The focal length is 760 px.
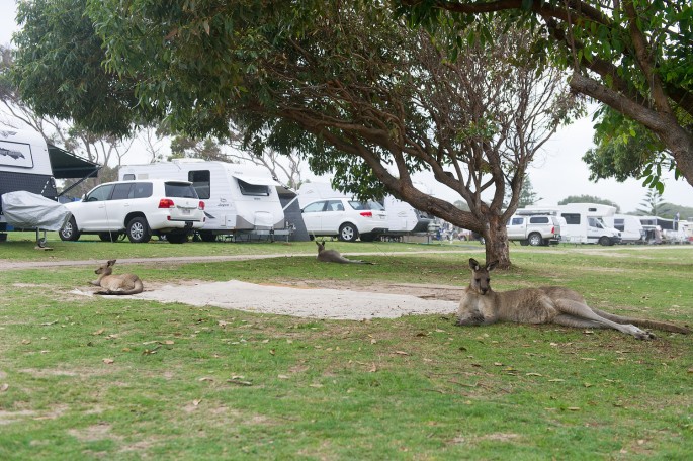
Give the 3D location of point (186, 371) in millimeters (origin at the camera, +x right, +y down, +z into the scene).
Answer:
(-1233, 1089, 5887)

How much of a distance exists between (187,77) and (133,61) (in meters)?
1.54

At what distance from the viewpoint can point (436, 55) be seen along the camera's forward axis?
17.8 meters

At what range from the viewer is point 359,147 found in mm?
19125

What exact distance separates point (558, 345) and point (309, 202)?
94.5ft

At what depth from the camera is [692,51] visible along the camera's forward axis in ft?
25.7

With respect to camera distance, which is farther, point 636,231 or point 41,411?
point 636,231

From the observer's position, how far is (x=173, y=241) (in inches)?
1006

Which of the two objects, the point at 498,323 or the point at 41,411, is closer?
the point at 41,411

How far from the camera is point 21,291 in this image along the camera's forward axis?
34.4ft

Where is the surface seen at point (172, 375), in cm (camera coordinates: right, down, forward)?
(-131, 109, 574)

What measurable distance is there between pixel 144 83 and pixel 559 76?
11.0 m

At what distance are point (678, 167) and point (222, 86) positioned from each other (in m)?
5.34

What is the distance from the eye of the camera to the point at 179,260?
18.2m

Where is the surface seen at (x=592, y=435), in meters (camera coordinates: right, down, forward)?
(1.45, 1.21, 4.49)

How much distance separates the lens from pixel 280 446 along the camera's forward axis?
13.4ft

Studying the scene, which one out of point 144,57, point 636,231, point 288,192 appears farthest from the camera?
point 636,231

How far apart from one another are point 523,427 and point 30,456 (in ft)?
9.06

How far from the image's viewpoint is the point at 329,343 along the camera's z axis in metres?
7.25

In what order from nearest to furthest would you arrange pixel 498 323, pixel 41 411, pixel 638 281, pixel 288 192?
pixel 41 411 → pixel 498 323 → pixel 638 281 → pixel 288 192

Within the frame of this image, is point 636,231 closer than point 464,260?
No

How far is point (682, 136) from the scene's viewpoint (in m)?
7.11

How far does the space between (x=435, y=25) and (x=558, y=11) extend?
156 centimetres
